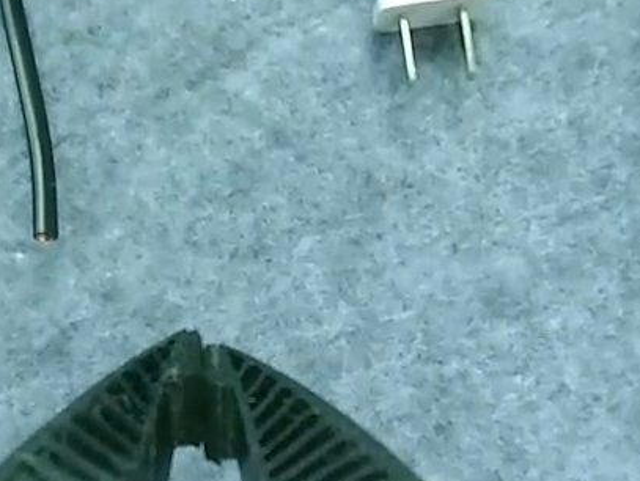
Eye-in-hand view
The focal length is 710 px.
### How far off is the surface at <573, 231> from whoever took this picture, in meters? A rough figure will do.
0.16 meters or so.

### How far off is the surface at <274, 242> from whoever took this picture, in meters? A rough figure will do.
0.16 meters or so.

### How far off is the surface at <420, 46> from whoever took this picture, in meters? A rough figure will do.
0.16 meters or so.

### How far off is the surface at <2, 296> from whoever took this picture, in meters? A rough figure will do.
0.16 meters or so.

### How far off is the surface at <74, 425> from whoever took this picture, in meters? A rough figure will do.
0.10 meters or so.

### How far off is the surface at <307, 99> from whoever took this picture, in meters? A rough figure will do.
0.16 meters or so.

